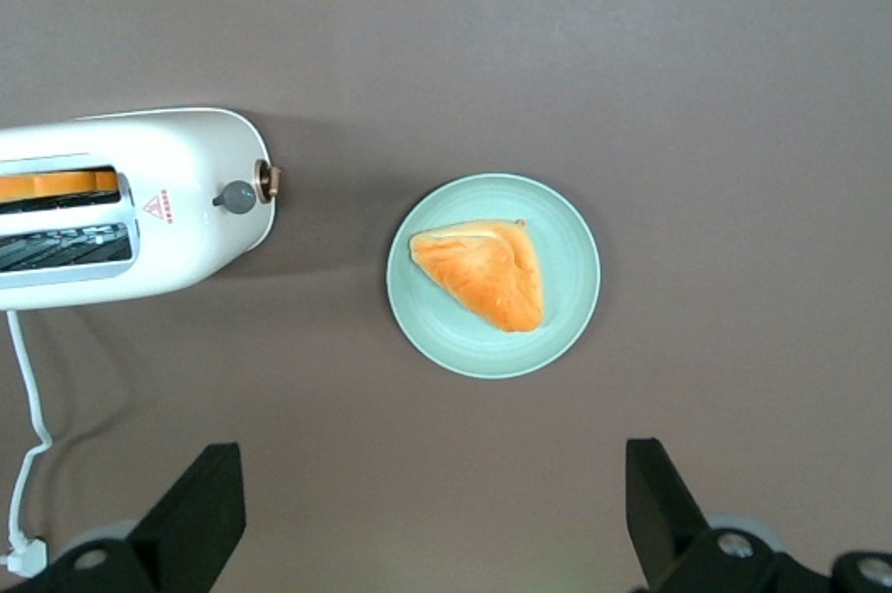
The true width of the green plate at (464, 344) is 200 millimetres.
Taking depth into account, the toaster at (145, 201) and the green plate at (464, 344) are 314 millimetres apart.
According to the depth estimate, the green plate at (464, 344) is 631 millimetres from the camera.
